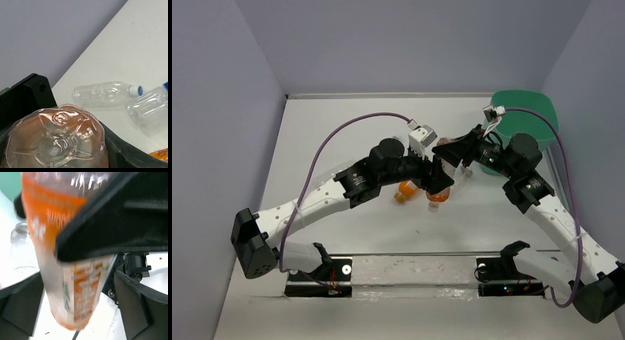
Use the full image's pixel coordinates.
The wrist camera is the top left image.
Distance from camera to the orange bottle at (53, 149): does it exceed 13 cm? no
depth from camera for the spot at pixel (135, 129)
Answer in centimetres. ~50 cm
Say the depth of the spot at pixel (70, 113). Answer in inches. ~5 in
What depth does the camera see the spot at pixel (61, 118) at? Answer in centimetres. ~12 cm
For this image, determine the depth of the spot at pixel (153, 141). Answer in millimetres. ~457 mm
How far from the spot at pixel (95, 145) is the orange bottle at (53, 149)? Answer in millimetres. ~22 mm
